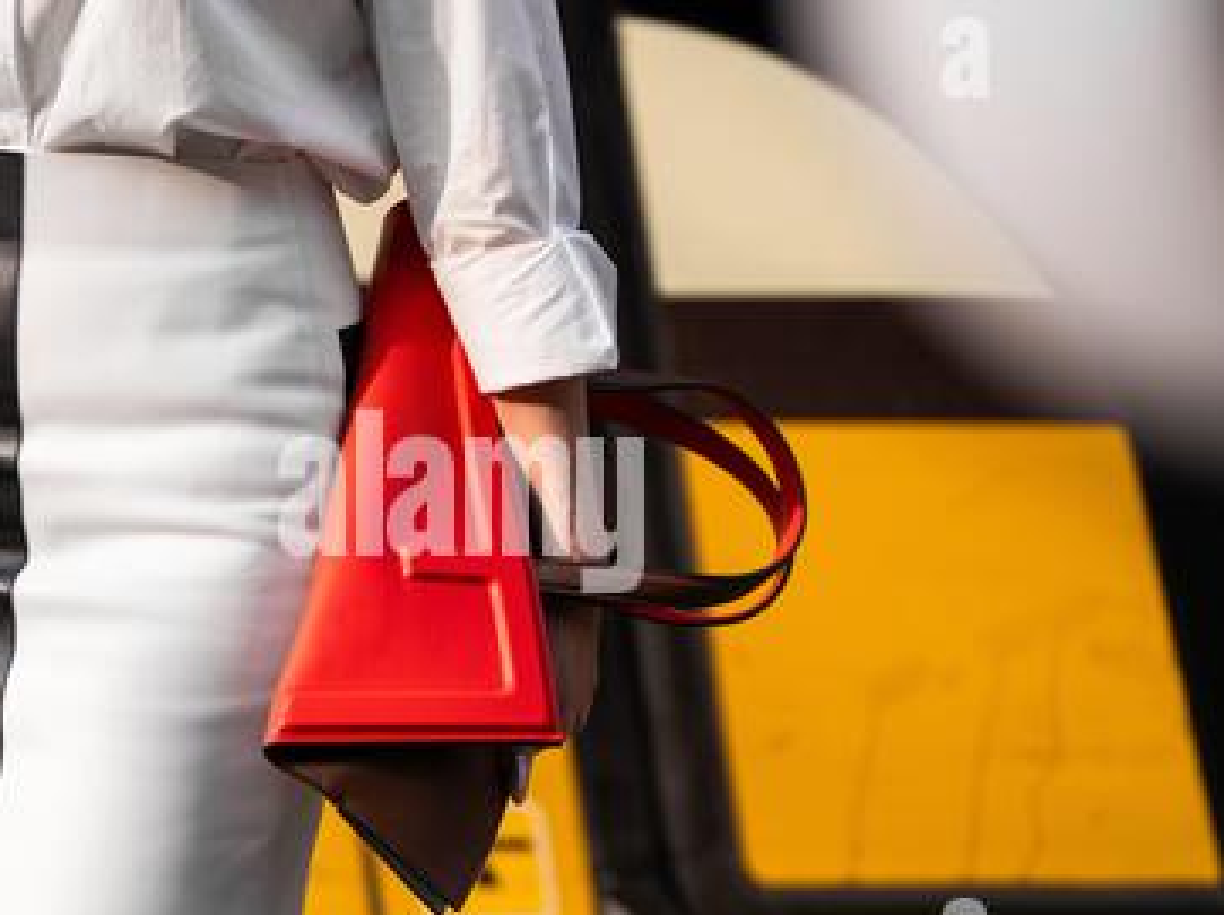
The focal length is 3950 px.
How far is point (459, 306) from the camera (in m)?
2.515
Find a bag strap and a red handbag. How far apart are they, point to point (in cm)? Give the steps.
Bag strap: at (727, 459), depth ~ 269.6 cm
Red handbag: at (462, 615), depth ~ 250.7 cm
Gap in the image plane ~ 20.8 cm
Depth gap = 269.6 - 250.7 = 18.9 cm
Distance = sqrt(gap in the image plane**2 + depth gap**2) = sqrt(20.8**2 + 18.9**2) = 28.1 cm
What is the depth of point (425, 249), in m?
2.542
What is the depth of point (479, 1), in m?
2.459
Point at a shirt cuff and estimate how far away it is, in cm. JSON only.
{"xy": [534, 310], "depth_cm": 248.5}
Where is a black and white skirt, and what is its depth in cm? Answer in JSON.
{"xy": [49, 564], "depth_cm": 252.5}
